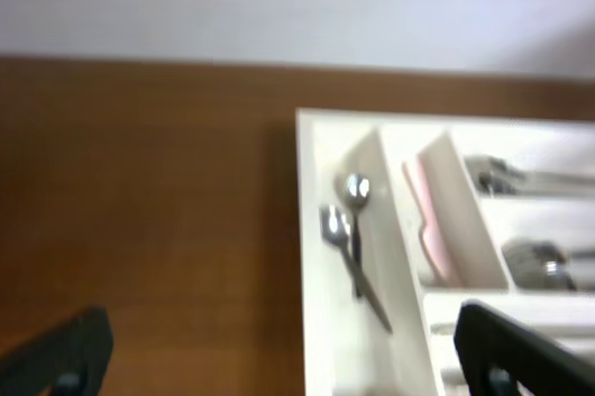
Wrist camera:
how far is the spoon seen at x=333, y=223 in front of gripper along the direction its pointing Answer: 24.1 cm.
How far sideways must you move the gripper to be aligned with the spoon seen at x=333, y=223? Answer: 4.7 cm right.
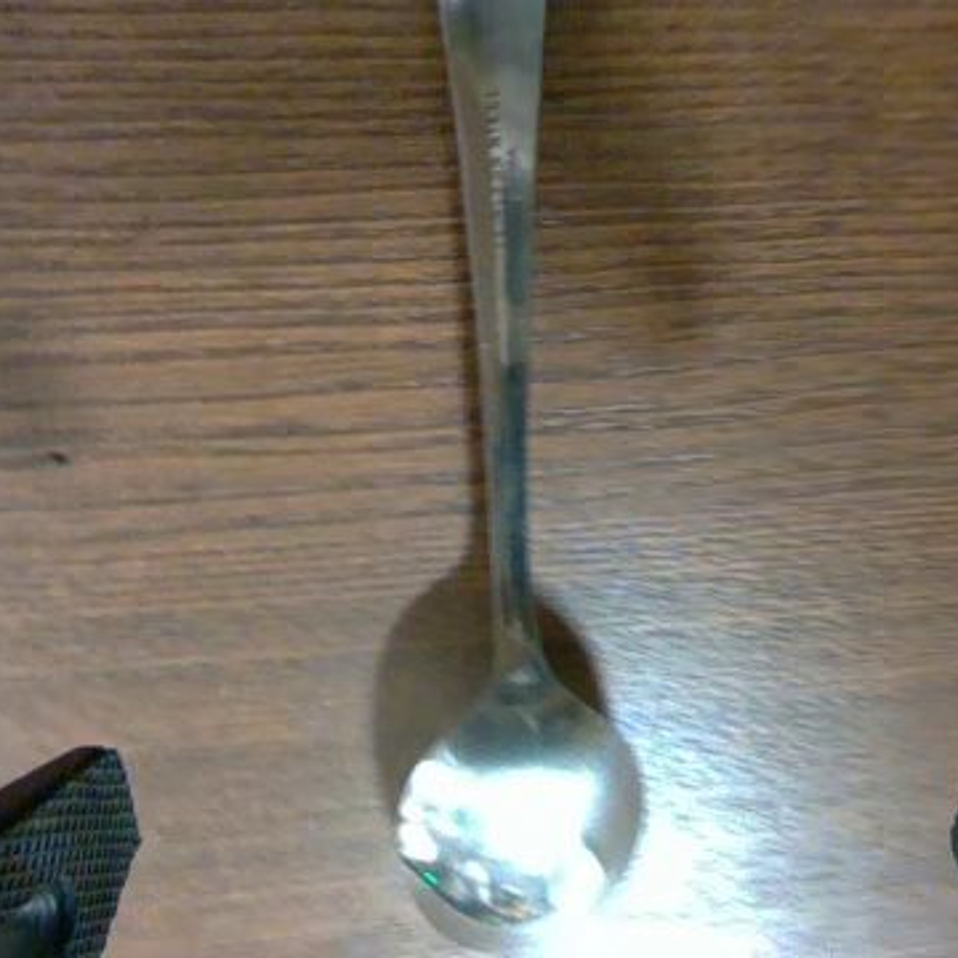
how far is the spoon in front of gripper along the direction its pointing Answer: 3.7 cm.
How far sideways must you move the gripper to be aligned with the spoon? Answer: 0.2 cm left.
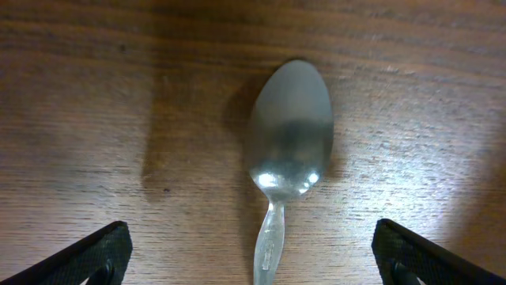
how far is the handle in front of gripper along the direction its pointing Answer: 0.7 cm.
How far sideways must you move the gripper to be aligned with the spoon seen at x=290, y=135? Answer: 1.2 cm right.
